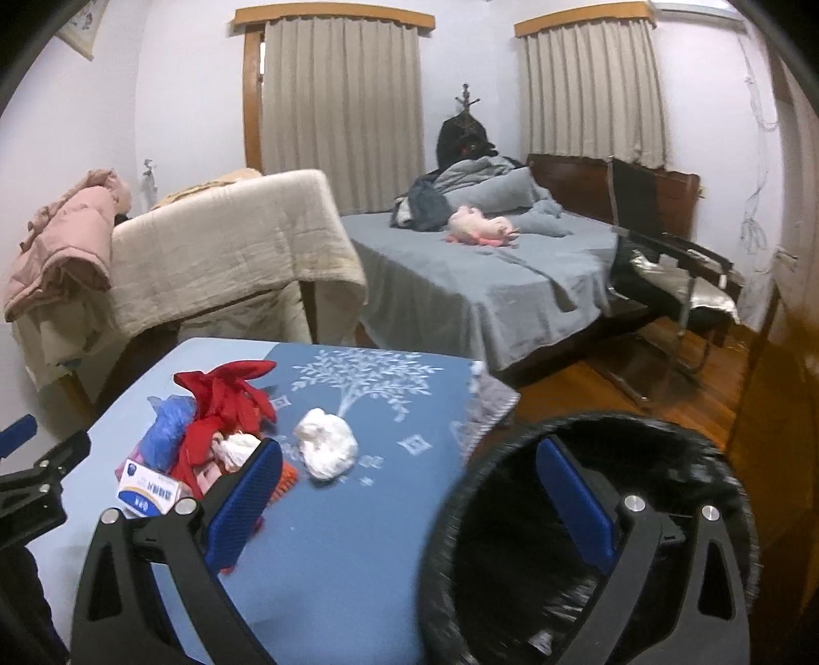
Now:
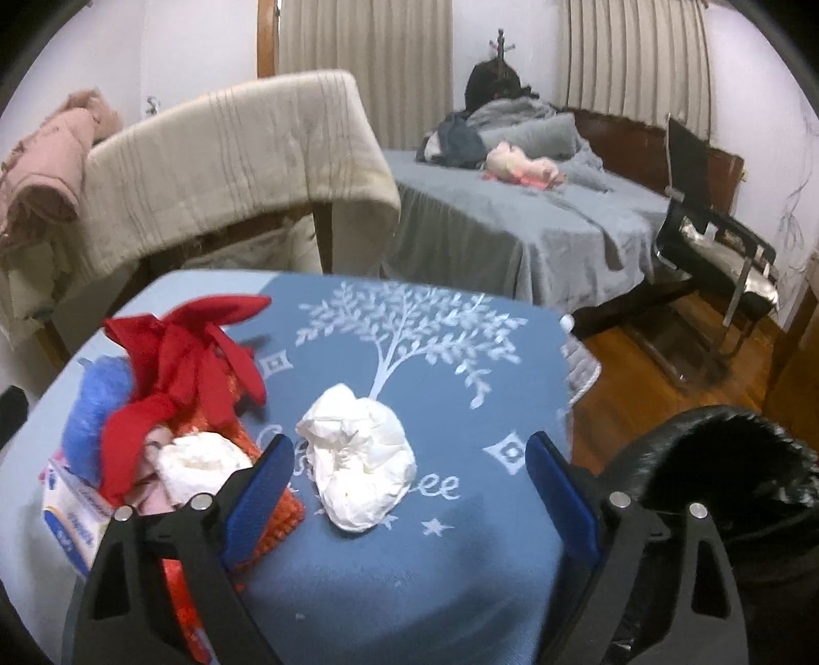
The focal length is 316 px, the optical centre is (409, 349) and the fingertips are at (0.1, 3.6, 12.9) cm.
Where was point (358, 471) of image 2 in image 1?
[326, 450]
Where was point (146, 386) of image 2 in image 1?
[203, 412]
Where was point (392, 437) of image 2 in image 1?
[344, 433]
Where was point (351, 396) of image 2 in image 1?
[322, 413]
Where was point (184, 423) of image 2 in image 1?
[229, 432]
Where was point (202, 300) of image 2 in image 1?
[232, 363]
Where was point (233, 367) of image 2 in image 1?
[257, 402]
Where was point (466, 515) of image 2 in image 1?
[385, 476]
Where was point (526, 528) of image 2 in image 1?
[419, 483]
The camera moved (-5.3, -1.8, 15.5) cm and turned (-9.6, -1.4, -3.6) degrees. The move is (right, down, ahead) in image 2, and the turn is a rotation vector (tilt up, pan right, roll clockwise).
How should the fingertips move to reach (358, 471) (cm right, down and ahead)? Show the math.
In image 1: (326, 450)
Lens distortion: small
Without the rotation = (326, 450) rotated by (9.6, 1.4, 3.6) degrees = (333, 389)
Disparity in y = 389 - 471 = -82 px
Pixels from centre = 389 - 349 = 40 px
Depth = (focal length * move down - pixels from centre * move ahead) / disparity = (316 * (-1.8) - 40 * 15.5) / (-82) = (-568.8 - 620) / (-82) = -1188.8 / (-82) = 14.5 cm
Right of the camera ~ -2.5 cm
Down from the camera ~ 6.0 cm
Offset = (right, down, depth) - fingertips = (-2.5, 6.0, 14.5) - (0.1, 3.6, 12.9) = (-2.6, 2.4, 1.6) cm
Between the fingers? no
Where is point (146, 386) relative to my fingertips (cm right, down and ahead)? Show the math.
In image 1: (203, 412)
Lens distortion: too large to triangulate
Estimated depth ~ 15.1 cm
Right of the camera ~ -17.2 cm
Down from the camera ~ 2.4 cm
Offset = (right, down, depth) - fingertips = (-17.2, 2.4, 15.1) - (0.1, 3.6, 12.9) = (-17.3, -1.2, 2.2) cm
Between the fingers? no
